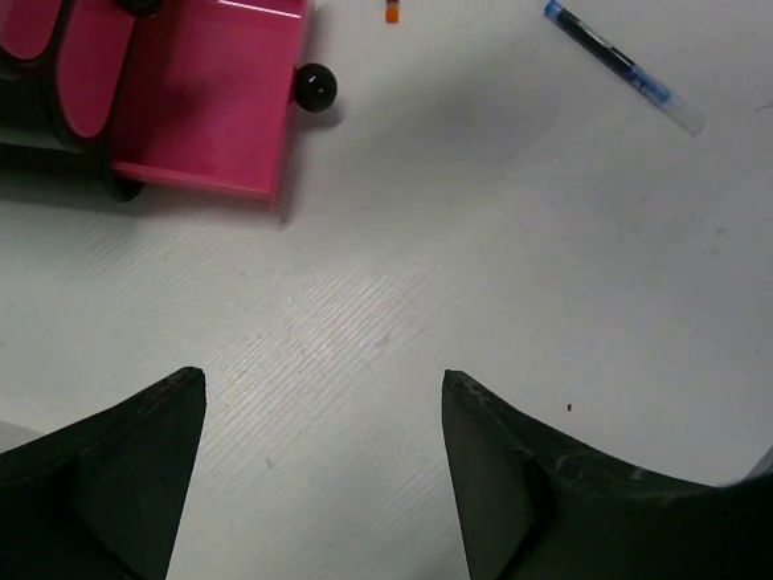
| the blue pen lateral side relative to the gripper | right |
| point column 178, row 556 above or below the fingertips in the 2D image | below |
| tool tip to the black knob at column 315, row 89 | 25.2 cm |
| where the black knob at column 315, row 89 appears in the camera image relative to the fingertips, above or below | above |
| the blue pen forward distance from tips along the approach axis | 27.4 cm |
